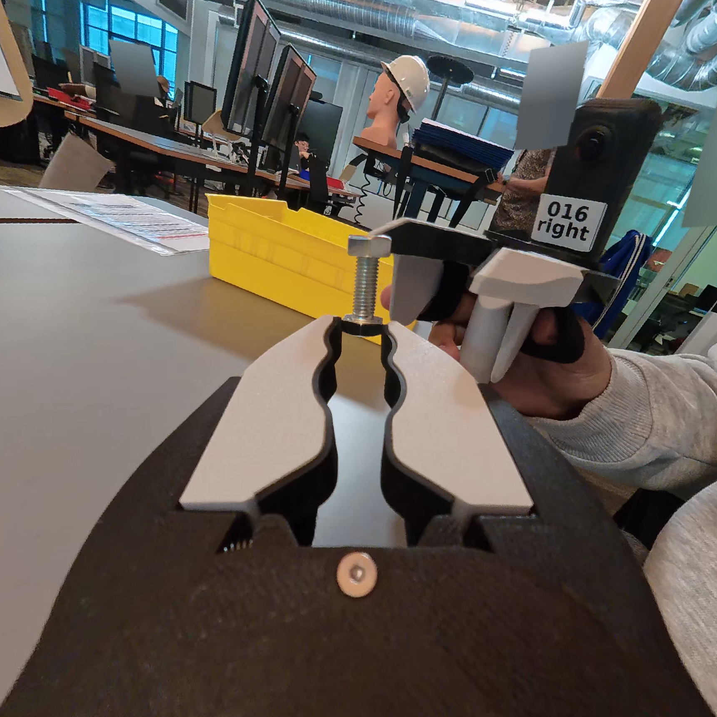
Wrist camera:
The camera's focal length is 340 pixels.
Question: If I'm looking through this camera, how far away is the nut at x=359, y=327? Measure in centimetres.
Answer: 13.5cm

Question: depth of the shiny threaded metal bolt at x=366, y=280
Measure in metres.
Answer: 0.133m

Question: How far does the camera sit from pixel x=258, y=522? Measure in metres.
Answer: 0.062m

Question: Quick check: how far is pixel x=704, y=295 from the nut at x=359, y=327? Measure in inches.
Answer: 238.9in

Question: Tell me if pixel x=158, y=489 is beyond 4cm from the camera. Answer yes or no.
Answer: Yes

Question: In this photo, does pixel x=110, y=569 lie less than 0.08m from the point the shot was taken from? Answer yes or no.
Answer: Yes

